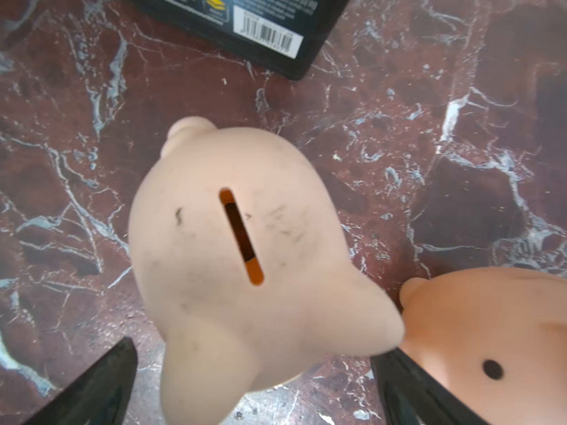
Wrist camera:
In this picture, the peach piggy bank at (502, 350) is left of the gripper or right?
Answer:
Right.
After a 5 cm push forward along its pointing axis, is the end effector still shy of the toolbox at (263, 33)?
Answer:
Yes.
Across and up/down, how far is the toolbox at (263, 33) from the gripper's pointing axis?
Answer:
Right by 7 mm and up by 113 mm.
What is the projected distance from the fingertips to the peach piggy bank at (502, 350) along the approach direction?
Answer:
8 mm.
